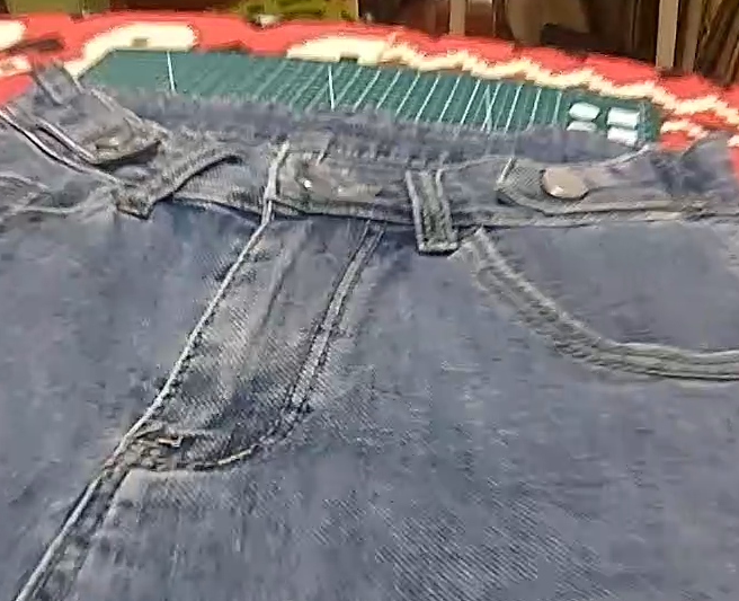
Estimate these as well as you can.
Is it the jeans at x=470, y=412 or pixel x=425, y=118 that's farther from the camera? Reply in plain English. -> Pixel x=425, y=118 lies farther out.
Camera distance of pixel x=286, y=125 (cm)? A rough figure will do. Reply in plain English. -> I'd estimate 35 centimetres.
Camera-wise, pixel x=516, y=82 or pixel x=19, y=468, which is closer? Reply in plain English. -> That would be pixel x=19, y=468.
